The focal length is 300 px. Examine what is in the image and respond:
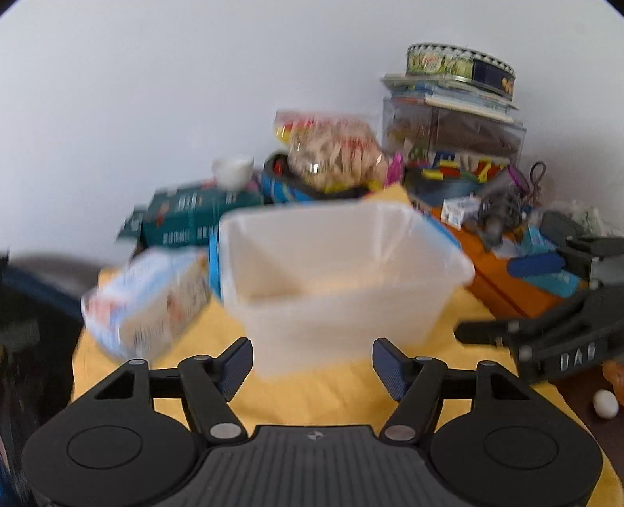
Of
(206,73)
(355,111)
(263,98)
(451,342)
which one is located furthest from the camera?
(355,111)

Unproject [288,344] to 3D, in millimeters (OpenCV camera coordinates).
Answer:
(-24, 91, 290)

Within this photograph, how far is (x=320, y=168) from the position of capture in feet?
1.932

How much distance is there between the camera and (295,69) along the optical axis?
624 mm

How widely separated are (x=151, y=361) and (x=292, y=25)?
748mm

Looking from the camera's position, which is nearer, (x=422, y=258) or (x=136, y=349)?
(x=136, y=349)

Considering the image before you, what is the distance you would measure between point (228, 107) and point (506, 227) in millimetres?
648

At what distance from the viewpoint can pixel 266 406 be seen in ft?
0.964

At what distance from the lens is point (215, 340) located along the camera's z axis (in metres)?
0.366

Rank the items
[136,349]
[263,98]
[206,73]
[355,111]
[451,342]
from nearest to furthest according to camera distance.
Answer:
[136,349]
[451,342]
[206,73]
[263,98]
[355,111]

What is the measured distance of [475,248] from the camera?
1.511 feet

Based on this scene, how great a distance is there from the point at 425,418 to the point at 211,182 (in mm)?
730

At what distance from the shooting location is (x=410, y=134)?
0.612 metres

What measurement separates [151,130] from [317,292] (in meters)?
0.557

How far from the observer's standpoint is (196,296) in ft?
1.301

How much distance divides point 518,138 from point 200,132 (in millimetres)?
777

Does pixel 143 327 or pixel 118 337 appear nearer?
pixel 118 337

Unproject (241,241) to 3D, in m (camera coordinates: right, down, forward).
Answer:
(-0.093, -0.016, 0.382)

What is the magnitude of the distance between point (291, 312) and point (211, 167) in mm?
579

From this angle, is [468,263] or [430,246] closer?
[468,263]

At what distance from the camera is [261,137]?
0.696m

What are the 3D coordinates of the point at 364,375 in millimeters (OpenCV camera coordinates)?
(64, 146, 332)

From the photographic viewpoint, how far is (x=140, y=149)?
61.4 centimetres
